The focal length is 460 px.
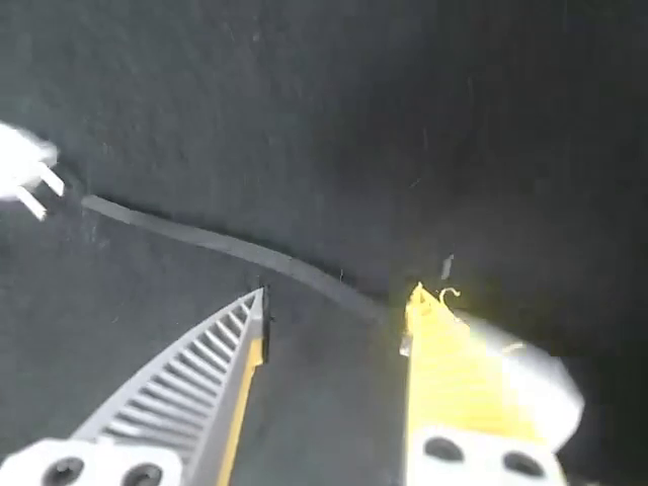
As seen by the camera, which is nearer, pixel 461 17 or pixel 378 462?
pixel 461 17

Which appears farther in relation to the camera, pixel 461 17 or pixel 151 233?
pixel 151 233

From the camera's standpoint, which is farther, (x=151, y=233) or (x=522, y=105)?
(x=151, y=233)

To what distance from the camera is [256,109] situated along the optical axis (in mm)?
168

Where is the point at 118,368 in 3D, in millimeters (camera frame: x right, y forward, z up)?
(-80, 191, -55)

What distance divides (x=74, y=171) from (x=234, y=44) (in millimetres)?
79

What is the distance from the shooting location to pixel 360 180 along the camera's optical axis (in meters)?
0.168

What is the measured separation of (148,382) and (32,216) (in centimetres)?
12.9

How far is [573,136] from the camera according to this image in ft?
0.516

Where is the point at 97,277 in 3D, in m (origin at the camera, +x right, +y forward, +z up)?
(-0.086, 0.186, -0.017)

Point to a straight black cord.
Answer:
(223, 243)

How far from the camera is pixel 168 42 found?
168mm

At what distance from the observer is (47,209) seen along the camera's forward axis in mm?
184

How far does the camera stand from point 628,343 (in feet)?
0.547

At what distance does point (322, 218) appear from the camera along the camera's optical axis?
172 mm

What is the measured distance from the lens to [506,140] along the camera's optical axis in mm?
160

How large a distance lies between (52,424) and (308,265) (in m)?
0.134

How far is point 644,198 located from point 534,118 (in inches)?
1.83
